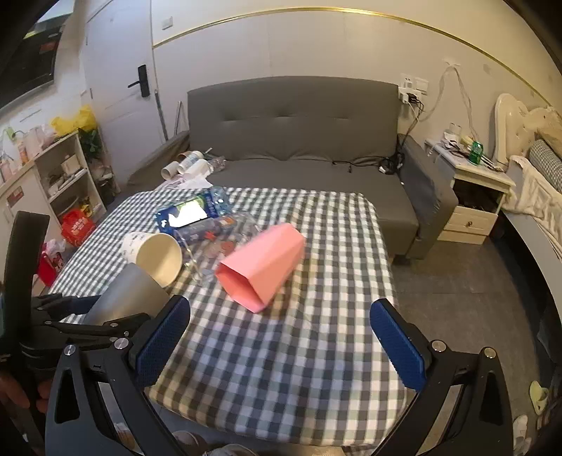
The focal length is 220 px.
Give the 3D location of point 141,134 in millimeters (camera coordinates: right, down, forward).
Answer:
(-1087, -788, 1294)

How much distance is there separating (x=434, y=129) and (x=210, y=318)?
53.68 inches

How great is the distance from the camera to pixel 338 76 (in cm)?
87.5

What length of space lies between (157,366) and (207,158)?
121.9 cm

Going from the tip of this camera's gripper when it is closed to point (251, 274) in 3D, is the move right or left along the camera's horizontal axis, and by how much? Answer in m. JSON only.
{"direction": "left", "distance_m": 0.028}

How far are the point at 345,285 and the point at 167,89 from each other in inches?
60.89

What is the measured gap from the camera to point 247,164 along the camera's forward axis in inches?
41.30

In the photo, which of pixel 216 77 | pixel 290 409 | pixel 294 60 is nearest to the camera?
pixel 290 409

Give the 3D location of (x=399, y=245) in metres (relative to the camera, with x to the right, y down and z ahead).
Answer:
(0.457, 0.036, 0.751)

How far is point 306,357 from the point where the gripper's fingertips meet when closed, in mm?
99

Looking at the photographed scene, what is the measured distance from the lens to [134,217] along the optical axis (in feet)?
1.28

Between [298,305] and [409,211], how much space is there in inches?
26.89

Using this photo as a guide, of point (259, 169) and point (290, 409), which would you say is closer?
point (290, 409)

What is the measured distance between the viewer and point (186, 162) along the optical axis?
40.10 inches

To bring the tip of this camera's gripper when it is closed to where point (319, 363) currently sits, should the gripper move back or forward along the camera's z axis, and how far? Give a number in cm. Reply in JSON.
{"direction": "forward", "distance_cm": 4.8}

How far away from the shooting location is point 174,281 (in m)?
0.26

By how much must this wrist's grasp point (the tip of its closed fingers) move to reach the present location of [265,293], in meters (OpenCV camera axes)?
(-0.016, 0.018, 0.070)

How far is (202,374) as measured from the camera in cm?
17.0

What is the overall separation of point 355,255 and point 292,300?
0.11m

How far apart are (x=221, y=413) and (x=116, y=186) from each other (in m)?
2.33

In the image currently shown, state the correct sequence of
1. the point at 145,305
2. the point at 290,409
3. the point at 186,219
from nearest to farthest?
the point at 290,409
the point at 145,305
the point at 186,219

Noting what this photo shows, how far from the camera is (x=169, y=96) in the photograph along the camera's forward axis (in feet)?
3.53

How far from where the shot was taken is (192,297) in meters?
0.24

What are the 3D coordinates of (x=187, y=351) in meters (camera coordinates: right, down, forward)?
(-0.097, 0.121, 0.188)

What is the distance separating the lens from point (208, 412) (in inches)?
5.46

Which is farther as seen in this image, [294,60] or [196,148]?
[196,148]

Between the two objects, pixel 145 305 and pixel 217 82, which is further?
pixel 217 82
